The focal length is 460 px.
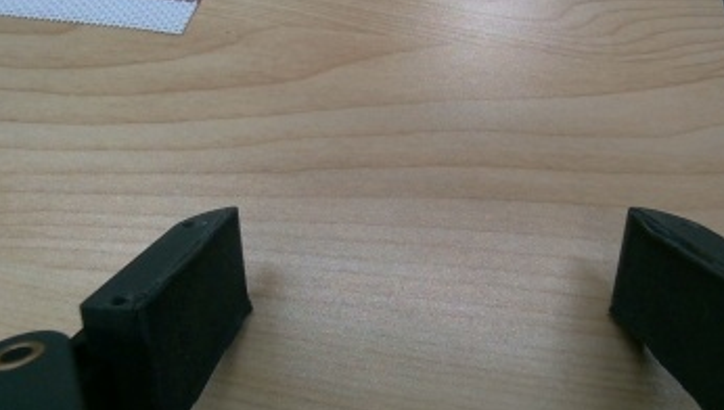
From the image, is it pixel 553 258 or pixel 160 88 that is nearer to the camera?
pixel 553 258

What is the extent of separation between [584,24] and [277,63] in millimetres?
97

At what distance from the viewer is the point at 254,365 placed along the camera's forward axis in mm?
97

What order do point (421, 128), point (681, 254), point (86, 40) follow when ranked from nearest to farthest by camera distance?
point (681, 254) → point (421, 128) → point (86, 40)

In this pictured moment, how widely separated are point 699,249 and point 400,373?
0.059 meters

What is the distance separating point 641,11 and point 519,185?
81 millimetres

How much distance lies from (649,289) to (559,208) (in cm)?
3.7

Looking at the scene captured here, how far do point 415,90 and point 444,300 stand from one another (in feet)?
0.201

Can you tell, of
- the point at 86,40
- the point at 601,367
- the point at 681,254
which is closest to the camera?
the point at 681,254

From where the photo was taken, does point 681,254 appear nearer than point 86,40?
Yes

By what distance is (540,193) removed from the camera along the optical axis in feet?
0.365

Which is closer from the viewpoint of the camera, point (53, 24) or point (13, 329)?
point (13, 329)

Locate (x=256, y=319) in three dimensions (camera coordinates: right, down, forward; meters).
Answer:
(-0.023, 0.025, 0.101)

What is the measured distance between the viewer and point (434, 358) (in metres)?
0.095

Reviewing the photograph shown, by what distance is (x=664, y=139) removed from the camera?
116 mm

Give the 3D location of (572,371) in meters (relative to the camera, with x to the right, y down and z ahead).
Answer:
(0.044, 0.035, 0.091)

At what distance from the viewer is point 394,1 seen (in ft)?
0.485

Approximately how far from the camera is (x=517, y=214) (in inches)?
4.29

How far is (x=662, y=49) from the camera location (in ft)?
0.431

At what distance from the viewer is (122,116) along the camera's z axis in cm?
13.1

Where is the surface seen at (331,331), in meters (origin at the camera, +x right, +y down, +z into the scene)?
(-0.006, 0.027, 0.099)

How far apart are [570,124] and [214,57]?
10.5cm

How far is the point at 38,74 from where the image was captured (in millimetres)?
141
